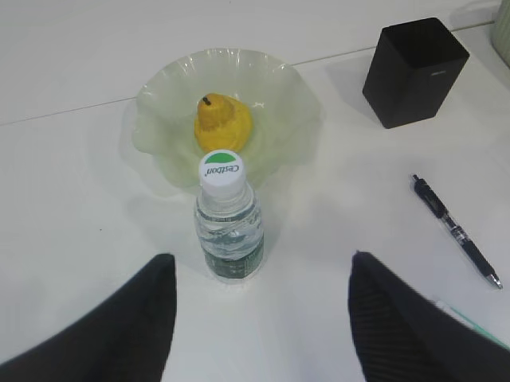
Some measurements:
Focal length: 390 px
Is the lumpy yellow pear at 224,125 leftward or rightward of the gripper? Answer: Left for the lumpy yellow pear at 224,125.
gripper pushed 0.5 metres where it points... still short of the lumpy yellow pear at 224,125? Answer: no
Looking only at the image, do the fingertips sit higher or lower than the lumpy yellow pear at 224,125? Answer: The fingertips are lower in the image.
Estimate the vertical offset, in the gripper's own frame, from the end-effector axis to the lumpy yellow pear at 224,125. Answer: You'd move 0.029 metres down.
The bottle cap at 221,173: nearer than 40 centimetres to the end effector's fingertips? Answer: yes
